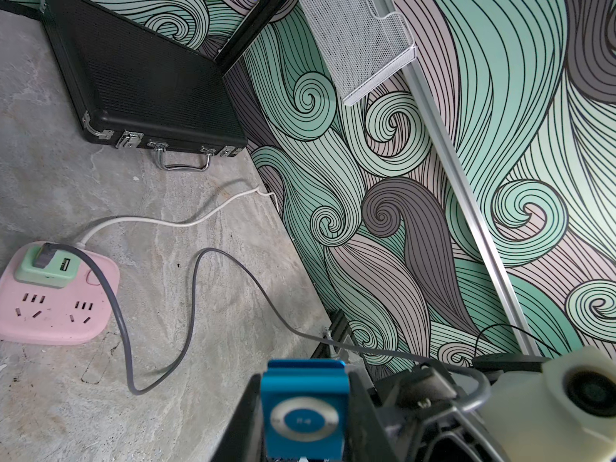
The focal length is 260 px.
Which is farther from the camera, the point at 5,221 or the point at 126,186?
the point at 126,186

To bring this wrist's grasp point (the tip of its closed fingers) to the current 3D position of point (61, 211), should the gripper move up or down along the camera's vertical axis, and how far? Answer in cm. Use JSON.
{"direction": "up", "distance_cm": 7.5}

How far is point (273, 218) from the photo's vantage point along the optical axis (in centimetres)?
66.4

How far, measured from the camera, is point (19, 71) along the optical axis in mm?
347

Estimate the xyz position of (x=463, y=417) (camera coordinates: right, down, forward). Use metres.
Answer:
(0.059, 0.067, 0.099)

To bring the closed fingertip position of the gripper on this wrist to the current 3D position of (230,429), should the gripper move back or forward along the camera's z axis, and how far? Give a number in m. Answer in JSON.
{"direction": "back", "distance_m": 0.028}

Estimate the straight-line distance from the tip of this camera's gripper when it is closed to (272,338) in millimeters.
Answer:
459

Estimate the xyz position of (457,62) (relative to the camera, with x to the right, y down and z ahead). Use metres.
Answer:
(0.288, -0.304, 0.511)

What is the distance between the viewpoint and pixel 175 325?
1.267 ft

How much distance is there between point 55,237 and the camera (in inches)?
12.36

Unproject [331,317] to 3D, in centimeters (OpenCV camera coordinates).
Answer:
(6.5, 23.2, 73.9)

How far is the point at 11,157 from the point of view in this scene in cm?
31.0

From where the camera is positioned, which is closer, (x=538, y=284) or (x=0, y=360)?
(x=0, y=360)

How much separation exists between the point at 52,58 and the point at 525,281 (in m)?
0.918

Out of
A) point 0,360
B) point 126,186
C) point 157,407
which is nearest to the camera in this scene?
point 0,360

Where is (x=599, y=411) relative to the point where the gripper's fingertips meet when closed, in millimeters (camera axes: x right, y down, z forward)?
(148, 33, 36)

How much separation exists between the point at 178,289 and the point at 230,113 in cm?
37.4

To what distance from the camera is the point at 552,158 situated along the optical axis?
0.486 metres

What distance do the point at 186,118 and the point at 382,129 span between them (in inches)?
16.11

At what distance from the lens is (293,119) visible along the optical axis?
680mm

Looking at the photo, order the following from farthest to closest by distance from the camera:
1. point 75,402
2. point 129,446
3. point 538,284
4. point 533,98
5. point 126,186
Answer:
point 538,284 → point 533,98 → point 126,186 → point 129,446 → point 75,402

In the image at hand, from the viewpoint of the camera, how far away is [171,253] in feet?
1.382

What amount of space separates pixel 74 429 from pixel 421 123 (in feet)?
2.315

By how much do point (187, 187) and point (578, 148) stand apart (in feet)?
2.330

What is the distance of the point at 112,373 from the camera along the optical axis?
310 millimetres

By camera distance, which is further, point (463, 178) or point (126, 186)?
point (463, 178)

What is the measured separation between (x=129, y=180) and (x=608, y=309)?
0.893 metres
